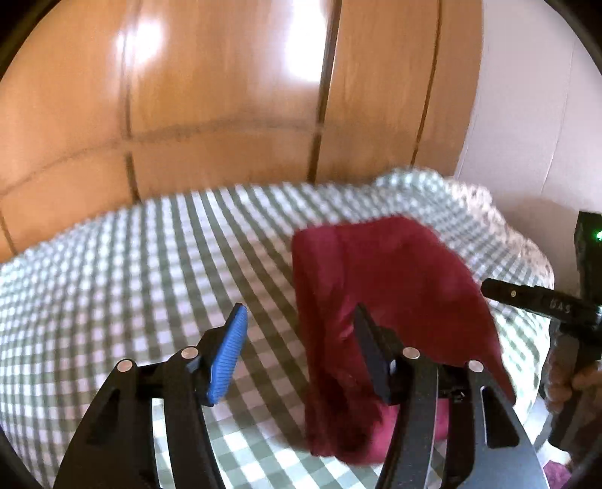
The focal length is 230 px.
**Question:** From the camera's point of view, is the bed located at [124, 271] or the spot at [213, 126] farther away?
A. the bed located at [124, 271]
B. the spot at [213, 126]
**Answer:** B. the spot at [213, 126]

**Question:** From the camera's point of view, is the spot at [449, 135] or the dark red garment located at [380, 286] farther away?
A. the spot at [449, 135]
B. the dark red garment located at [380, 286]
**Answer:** A. the spot at [449, 135]

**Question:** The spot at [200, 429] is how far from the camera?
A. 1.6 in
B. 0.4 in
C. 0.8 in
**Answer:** A. 1.6 in

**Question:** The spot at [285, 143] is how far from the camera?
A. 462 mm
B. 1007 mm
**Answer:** A. 462 mm

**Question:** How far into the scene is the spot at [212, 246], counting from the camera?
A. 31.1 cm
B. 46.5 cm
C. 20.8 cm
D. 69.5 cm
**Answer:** A. 31.1 cm

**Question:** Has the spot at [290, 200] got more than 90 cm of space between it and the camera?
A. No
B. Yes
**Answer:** A. No

